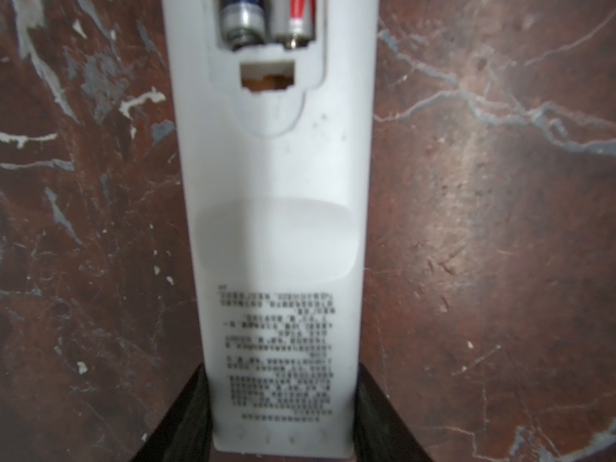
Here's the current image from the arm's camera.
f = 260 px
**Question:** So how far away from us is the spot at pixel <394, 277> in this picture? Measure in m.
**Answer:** 0.088 meters

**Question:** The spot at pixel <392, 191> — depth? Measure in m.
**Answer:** 0.081 meters

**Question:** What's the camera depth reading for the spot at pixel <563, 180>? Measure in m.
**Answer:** 0.078 meters

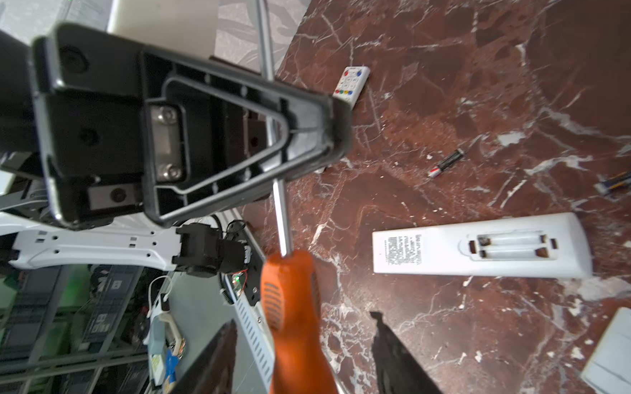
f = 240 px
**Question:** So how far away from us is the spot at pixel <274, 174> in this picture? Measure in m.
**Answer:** 0.079 meters

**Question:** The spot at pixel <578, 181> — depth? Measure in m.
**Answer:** 0.226 meters

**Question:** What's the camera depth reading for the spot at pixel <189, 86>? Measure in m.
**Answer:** 0.092 meters

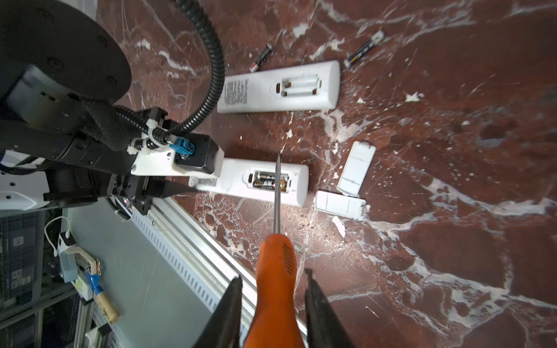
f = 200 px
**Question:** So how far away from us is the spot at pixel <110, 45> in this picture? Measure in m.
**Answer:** 0.141 meters

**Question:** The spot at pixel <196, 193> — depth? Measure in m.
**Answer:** 0.373 meters

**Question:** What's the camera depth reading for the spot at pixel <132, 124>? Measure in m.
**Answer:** 0.168 meters

